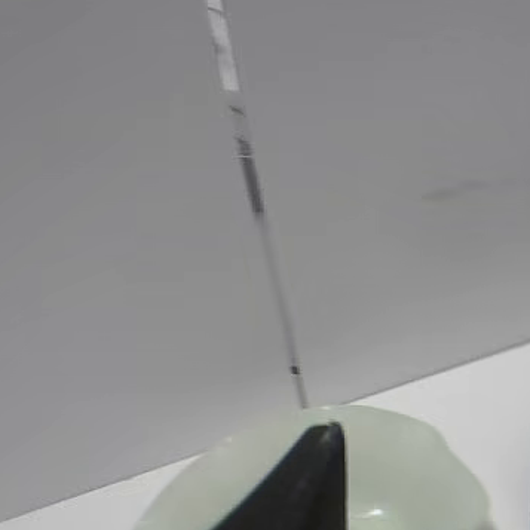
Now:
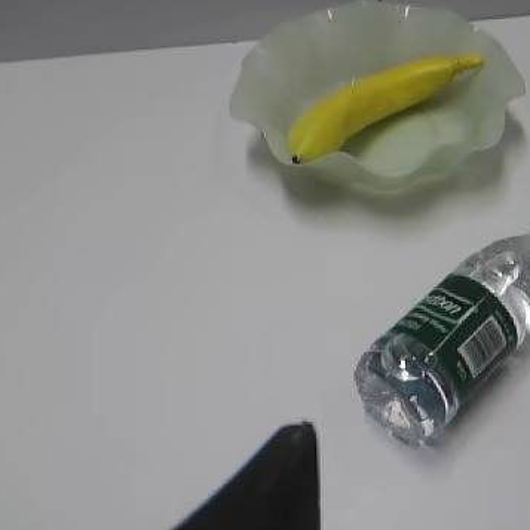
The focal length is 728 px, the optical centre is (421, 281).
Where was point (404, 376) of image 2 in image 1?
out of view
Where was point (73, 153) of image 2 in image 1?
out of view
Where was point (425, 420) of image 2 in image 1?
out of view
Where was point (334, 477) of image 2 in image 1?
out of view
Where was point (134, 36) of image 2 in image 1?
[1, 508]
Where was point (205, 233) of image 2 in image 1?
out of view
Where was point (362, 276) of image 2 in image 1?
out of view
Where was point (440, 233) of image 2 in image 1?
out of view
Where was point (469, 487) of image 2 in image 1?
out of view
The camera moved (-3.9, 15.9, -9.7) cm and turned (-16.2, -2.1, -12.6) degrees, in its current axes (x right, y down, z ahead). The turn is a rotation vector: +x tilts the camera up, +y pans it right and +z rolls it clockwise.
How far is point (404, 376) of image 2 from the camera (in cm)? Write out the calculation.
Same point in image 1: out of view, so can't triangulate
Depth by eye ≈ 37.3 cm
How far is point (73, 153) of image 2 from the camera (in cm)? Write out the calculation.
Same point in image 1: out of view, so can't triangulate
Depth by eye ≈ 56.7 cm
